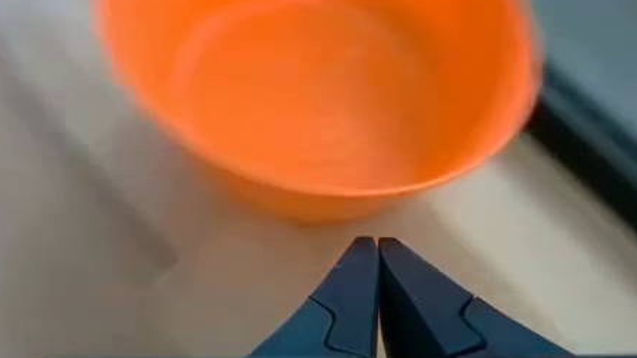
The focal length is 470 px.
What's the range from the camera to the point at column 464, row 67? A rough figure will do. 161 millimetres
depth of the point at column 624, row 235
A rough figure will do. 175 millimetres
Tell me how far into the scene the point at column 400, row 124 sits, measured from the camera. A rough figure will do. 167 millimetres
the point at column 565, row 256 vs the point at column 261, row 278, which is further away the point at column 565, row 256
